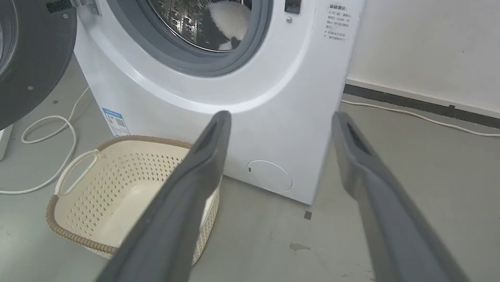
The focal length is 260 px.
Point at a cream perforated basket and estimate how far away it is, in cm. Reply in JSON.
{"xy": [96, 209], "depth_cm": 56.7}
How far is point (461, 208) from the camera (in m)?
0.669
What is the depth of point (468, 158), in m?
0.792
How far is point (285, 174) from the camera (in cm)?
58.7
